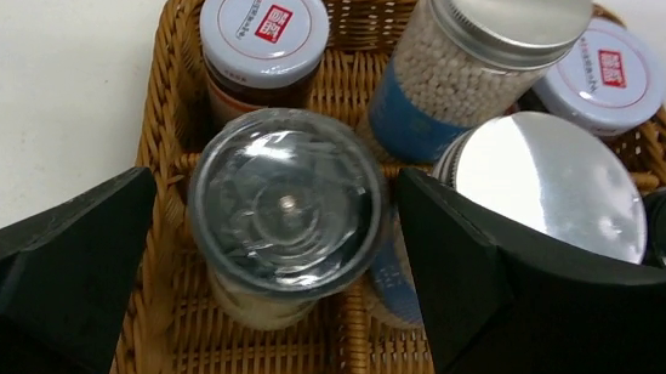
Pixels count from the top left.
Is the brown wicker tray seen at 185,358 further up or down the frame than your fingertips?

down

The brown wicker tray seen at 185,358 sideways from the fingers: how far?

4.8cm to the left

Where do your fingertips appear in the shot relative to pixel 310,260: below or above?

above

